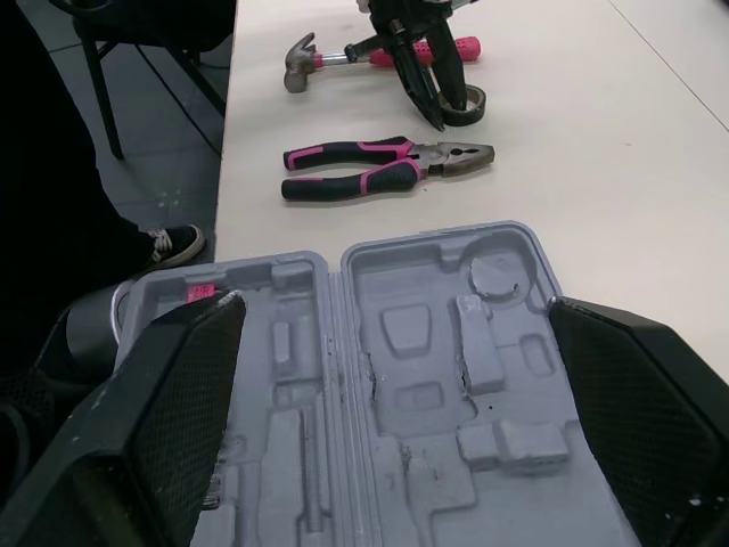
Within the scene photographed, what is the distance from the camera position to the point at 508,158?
0.34m

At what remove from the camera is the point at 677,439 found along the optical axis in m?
0.06

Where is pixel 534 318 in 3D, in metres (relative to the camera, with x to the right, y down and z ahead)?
(0.097, 0.024, 0.248)

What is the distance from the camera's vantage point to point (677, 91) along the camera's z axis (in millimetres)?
374

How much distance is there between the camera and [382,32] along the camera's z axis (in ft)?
1.11

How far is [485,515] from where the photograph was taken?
0.651ft

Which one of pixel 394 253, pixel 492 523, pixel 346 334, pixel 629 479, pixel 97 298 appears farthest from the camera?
pixel 97 298

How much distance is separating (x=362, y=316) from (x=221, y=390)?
177 mm

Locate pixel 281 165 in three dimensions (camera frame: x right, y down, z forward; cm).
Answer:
(-6.4, -8.7, 35.2)

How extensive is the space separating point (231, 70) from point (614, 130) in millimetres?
353

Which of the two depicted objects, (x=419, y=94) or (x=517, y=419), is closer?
(x=517, y=419)

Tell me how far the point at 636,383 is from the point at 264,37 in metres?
0.50

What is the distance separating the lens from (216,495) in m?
0.20

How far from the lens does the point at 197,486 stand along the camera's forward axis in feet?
0.24

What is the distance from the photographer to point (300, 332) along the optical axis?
25.6 centimetres

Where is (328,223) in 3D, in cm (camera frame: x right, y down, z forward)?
(-2.4, -3.7, 31.3)

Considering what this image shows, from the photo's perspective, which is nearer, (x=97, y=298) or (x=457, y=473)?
(x=457, y=473)

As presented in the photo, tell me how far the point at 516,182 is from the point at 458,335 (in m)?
0.14

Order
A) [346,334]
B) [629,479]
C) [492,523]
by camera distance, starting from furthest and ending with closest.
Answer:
[346,334] → [492,523] → [629,479]

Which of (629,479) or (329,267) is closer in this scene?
(629,479)

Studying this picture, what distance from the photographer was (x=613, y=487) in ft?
0.25

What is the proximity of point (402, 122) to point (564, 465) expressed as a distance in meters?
0.28

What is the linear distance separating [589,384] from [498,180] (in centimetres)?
26.3
